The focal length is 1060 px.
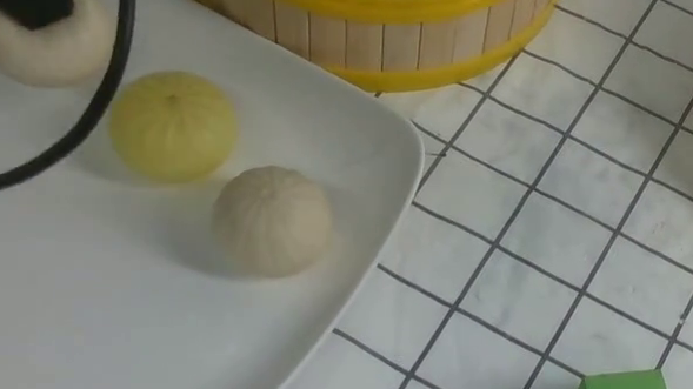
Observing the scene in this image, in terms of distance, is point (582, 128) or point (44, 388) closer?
point (44, 388)

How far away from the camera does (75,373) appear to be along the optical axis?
0.472m

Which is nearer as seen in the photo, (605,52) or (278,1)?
(278,1)

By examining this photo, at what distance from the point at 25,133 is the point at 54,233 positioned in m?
0.060

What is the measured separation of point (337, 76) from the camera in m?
0.542

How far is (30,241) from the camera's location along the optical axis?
50.9 centimetres

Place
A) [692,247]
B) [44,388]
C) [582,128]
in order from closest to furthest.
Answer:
[44,388] → [692,247] → [582,128]

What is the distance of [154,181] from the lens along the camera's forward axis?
1.730 ft

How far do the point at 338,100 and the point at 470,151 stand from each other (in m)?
0.072

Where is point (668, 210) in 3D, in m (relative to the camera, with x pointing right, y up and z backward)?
(0.163, -0.008, -0.527)

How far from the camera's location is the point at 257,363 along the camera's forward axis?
1.552 feet

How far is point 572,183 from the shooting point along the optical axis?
537 mm

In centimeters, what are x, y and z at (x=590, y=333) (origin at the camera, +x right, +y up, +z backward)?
(11.3, -6.5, -48.6)

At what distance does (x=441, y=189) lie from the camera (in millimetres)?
534

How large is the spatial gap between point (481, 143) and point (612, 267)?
9.6 centimetres

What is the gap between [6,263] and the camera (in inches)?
19.77

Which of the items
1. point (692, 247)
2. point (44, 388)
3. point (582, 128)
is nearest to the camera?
point (44, 388)

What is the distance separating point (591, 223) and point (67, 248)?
9.73 inches

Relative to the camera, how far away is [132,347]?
18.85 inches

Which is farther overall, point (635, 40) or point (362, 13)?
point (635, 40)

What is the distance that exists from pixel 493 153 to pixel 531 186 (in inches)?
1.07

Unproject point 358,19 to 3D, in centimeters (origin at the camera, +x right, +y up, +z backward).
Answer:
(0.6, 8.5, -52.8)

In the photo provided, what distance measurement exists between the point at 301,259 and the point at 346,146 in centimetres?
7.7
